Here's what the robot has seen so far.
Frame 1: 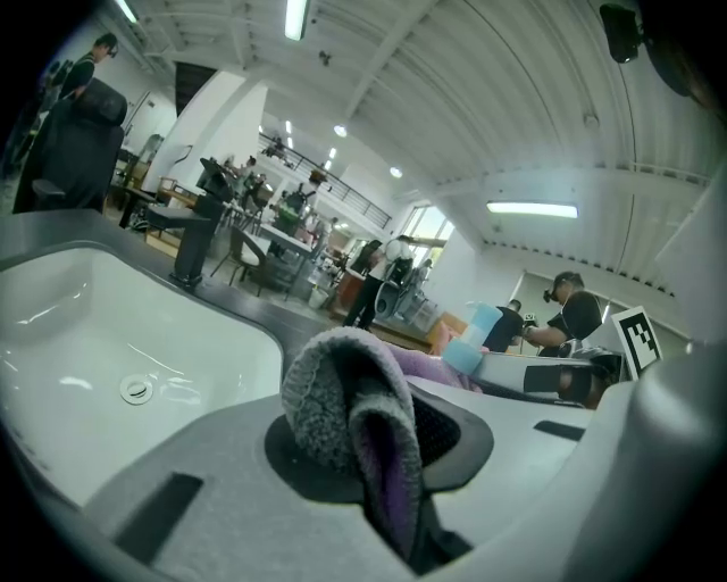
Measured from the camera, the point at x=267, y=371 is 0.6 ft away.
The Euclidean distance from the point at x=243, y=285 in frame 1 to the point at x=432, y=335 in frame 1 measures 11.6 ft.
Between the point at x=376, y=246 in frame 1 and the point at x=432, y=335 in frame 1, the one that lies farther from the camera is the point at x=432, y=335 in frame 1.
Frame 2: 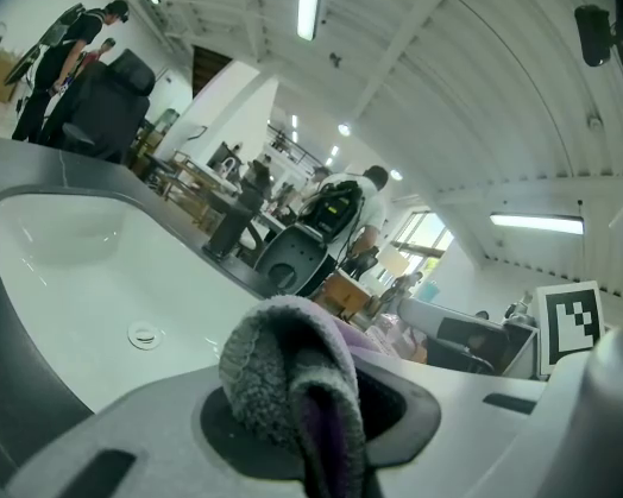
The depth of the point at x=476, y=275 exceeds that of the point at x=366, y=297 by 1.7 ft.
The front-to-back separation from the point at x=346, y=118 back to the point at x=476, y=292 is 1.5 ft.
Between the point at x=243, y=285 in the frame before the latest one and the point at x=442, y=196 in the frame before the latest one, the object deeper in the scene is the point at x=442, y=196 in the frame before the latest one.
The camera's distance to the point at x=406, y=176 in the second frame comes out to 8.7 ft.
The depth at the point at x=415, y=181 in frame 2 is 8.7 ft.
